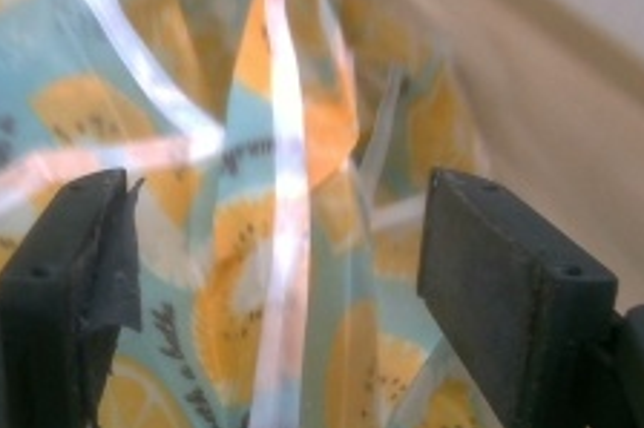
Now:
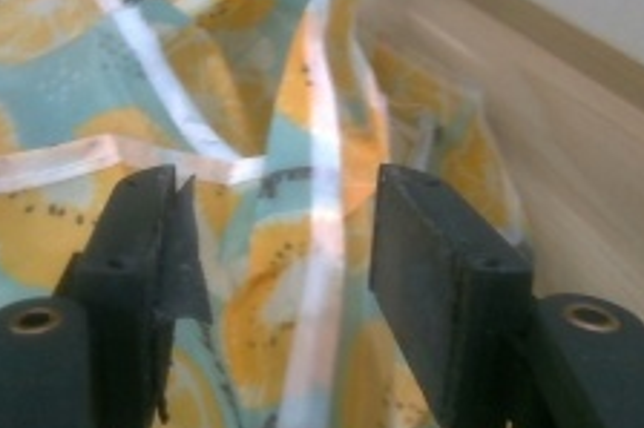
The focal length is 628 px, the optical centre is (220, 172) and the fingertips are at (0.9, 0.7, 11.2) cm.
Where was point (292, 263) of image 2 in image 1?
[256, 246]
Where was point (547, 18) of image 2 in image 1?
out of view
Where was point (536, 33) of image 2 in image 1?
out of view
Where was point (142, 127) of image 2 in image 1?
[104, 94]
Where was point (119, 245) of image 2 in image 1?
[46, 253]
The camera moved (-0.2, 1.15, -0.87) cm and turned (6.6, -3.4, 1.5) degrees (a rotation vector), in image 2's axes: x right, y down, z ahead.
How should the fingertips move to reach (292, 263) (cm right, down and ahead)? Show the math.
Same point in image 1: (256, 246)
Lens distortion: small
Corrected for the turn = (256, 246) rotated by (-6.6, 3.4, -1.5) degrees = (298, 320)
Parallax in y = 320 − 263 = 57 px
Pixels from centre = 320 − 172 = 148 px
Depth = (focal length × move down − pixels from centre × move ahead) / parallax = (628 × 1.15 − 148 × (-0.87)) / 57 = (722.2 − (-128.76)) / 57 = 850.96 / 57 = 14.9 cm
Right of the camera = (x − centre x) × depth / focal length = (292 − 220) × 14.9 / 628 = 1.7 cm
Down from the camera = (y − centre y) × depth / focal length = (263 − 172) × 14.9 / 628 = 2.2 cm
Offset = (right, down, depth) − fingertips = (1.7, 2.2, 14.9) − (0.9, 0.7, 11.2) = (0.8, 1.5, 3.7) cm
Is that point where the fingertips would close? no
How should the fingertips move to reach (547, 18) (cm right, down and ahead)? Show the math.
Same point in image 1: out of view, so can't triangulate
Estimated depth ≈ 26.2 cm
Right of the camera ≈ 13.8 cm
Down from the camera ≈ -6.5 cm
Offset = (right, down, depth) − fingertips = (13.8, -6.5, 26.2) − (0.9, 0.7, 11.2) = (12.9, -7.2, 15.0) cm
Is that point where the fingertips would close? no
